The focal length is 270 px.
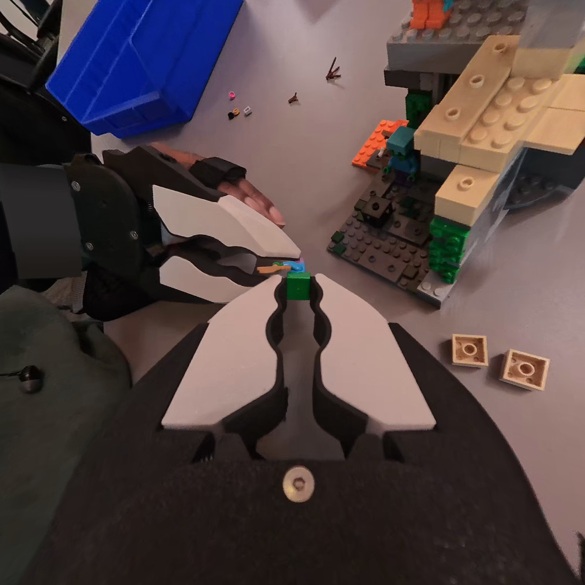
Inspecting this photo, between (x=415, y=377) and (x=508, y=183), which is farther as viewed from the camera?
(x=508, y=183)

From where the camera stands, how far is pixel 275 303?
0.106 m

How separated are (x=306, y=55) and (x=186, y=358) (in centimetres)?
40.1

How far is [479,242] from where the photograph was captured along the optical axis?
145 mm

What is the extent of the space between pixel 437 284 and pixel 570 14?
114 mm

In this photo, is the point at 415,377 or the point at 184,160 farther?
the point at 184,160

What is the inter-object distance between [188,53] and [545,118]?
45.2 cm

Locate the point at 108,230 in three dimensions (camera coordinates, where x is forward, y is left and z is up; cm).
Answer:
(17.7, 11.8, 4.0)

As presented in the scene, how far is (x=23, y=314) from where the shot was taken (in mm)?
261

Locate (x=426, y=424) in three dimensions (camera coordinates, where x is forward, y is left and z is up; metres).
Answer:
(0.062, -0.032, -0.031)

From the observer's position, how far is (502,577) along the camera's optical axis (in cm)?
3.8

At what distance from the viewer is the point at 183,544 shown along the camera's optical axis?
0.042 meters

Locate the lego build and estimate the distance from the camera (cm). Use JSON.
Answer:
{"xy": [481, 131], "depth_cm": 9.6}

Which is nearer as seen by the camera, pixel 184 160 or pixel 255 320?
pixel 255 320

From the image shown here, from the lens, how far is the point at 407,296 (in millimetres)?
183

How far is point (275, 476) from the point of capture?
0.050 metres

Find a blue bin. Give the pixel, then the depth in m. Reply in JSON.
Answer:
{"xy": [145, 52], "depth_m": 0.324}

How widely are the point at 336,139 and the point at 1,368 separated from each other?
35.1cm

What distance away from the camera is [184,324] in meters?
0.267
